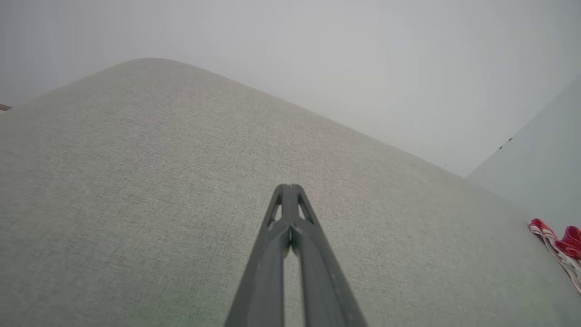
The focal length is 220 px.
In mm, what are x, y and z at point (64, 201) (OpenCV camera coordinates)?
(-168, 35, 161)

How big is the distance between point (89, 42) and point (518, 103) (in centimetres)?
117.2

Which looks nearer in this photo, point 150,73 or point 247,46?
point 150,73

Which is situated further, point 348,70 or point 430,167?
point 348,70

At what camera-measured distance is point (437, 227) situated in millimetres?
290

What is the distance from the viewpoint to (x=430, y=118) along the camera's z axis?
645 mm

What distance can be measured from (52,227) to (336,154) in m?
0.31

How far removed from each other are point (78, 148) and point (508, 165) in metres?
1.12

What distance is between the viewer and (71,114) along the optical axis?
0.746ft

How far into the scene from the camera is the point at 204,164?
0.774 feet

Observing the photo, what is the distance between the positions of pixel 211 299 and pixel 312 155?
0.21m

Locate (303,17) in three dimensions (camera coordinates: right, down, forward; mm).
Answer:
(37, -317, 505)

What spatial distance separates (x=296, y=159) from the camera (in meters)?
0.30

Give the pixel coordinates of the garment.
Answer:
(561, 247)

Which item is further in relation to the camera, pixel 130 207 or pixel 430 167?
pixel 430 167

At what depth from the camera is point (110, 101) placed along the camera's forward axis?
0.27m

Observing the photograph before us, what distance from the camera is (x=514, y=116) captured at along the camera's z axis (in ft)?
2.07

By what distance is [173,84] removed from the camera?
34.5 cm
